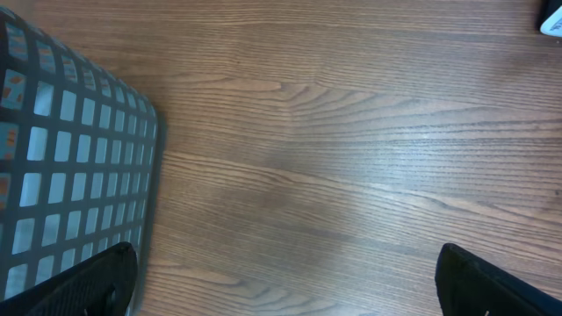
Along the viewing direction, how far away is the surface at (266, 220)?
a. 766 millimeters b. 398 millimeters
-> b
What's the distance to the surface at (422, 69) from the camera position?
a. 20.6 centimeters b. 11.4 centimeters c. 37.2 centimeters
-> c
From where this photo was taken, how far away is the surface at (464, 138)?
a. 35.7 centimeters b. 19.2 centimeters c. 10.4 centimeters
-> a
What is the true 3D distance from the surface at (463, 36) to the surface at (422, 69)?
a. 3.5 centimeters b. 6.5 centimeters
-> b
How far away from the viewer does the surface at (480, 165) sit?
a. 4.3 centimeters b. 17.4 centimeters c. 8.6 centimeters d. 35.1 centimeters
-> d
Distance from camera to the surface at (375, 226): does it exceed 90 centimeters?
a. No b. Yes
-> a
